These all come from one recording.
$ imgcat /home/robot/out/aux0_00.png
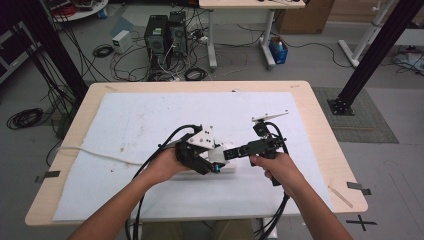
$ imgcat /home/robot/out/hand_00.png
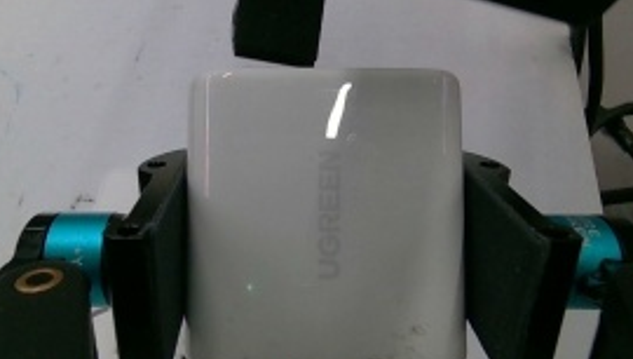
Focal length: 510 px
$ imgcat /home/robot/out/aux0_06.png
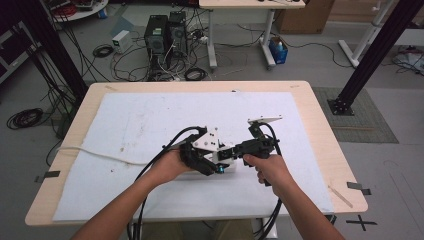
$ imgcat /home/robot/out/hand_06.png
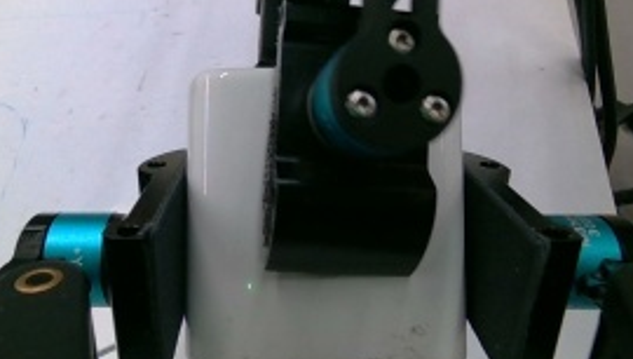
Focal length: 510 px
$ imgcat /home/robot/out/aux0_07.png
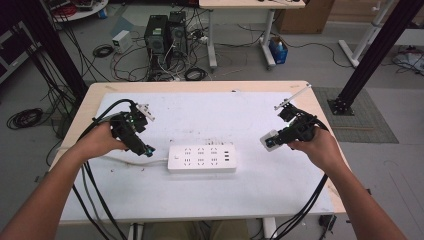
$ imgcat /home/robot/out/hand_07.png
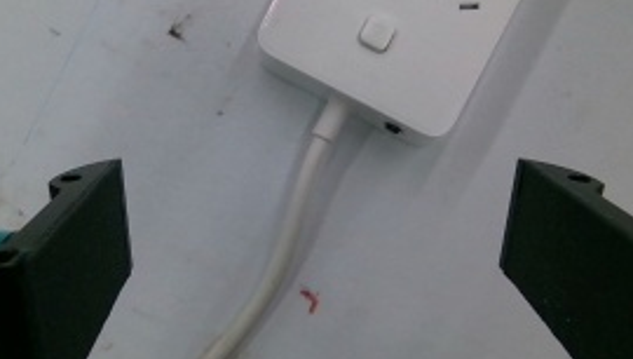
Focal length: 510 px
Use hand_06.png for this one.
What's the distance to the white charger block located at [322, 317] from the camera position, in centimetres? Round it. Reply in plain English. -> The white charger block located at [322, 317] sits 9 centimetres from the camera.
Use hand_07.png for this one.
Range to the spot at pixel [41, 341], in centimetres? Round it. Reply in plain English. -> From where the picture was taken, the spot at pixel [41, 341] is about 7 centimetres away.
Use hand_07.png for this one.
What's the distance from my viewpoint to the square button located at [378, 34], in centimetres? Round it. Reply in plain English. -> Looking through the camera, the square button located at [378, 34] is about 20 centimetres away.
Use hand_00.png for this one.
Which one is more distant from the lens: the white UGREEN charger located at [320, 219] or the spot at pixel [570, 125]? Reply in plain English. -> Measured from the camera, the farther of the white UGREEN charger located at [320, 219] and the spot at pixel [570, 125] is the spot at pixel [570, 125].
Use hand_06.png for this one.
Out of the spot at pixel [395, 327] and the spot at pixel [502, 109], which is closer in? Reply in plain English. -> Of the spot at pixel [395, 327] and the spot at pixel [502, 109], the shallower in depth is the spot at pixel [395, 327].
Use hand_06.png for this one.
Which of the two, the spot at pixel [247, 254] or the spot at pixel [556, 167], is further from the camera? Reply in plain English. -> Out of the spot at pixel [247, 254] and the spot at pixel [556, 167], the one further from the camera is the spot at pixel [556, 167].
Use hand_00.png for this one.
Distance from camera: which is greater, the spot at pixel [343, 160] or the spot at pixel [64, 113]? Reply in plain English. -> Of the spot at pixel [343, 160] and the spot at pixel [64, 113], the camera is farther from the spot at pixel [64, 113].
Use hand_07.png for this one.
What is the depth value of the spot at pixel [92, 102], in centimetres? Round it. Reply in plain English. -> The estimated depth of the spot at pixel [92, 102] from the camera is 23 centimetres.
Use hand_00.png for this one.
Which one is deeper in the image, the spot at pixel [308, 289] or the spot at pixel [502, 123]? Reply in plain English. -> Of the spot at pixel [502, 123] and the spot at pixel [308, 289], the one with the larger depth is the spot at pixel [502, 123].
